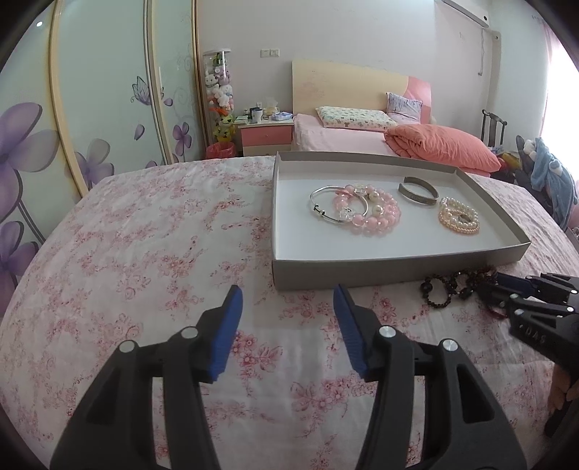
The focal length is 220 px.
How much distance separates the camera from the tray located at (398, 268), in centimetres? It's 15.2 cm away.
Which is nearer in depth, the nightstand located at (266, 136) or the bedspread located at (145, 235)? The bedspread is closer to the camera.
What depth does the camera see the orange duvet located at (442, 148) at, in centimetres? About 91.9 cm from the camera.
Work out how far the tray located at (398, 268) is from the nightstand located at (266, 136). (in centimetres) Straight line: 183.9 cm.
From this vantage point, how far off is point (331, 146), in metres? Roughly 1.252 m.
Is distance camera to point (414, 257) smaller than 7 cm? No.
